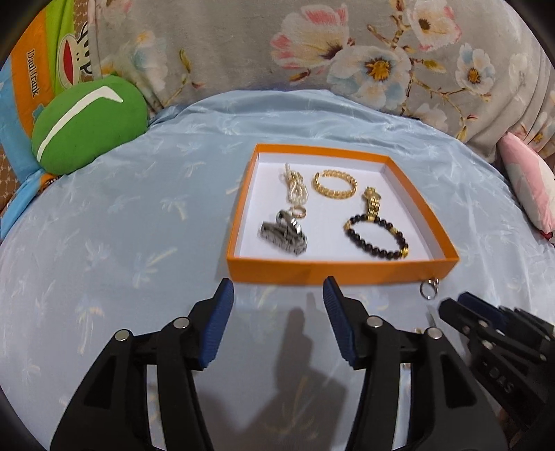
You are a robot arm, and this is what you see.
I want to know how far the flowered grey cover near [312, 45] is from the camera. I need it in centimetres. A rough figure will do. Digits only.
35
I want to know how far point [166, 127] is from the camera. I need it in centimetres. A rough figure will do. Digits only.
39
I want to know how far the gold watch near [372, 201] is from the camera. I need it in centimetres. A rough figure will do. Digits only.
24
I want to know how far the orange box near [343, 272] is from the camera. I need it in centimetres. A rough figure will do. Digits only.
15
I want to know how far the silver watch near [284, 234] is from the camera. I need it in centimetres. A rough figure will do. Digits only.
19
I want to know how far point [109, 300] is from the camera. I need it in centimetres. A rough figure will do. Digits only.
13
